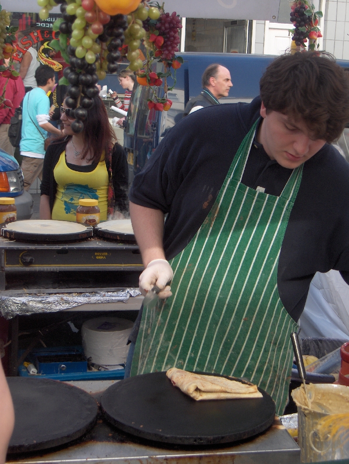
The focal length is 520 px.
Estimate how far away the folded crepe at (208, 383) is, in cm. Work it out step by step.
Edge pixels: (168, 377), (262, 396)
Physical span ≈ 24.4 cm
Span in pixels = √((262 - 168)² + (396 - 377)²) = 96 px
Depth = focal length × physical span / span in pixels = 520 × 24.4 / 96 = 132.2 cm
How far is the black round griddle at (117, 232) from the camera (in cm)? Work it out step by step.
Edge pixels: (94, 231), (133, 231)
Physical span ≈ 20.3 cm
Span in pixels = 133 - 94 = 39 px
Depth = focal length × physical span / span in pixels = 520 × 20.3 / 39 = 270.7 cm
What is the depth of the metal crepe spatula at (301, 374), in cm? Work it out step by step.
Edge pixels: (293, 332), (309, 407)
Physical span ≈ 19.6 cm
Span in pixels = √((309 - 293)² + (407 - 332)²) = 77 px
Depth = focal length × physical span / span in pixels = 520 × 19.6 / 77 = 132.4 cm
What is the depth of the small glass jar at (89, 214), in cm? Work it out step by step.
Edge pixels: (87, 198), (87, 226)
Physical span ≈ 15.6 cm
Span in pixels = 226 - 198 = 28 px
Depth = focal length × physical span / span in pixels = 520 × 15.6 / 28 = 289.7 cm
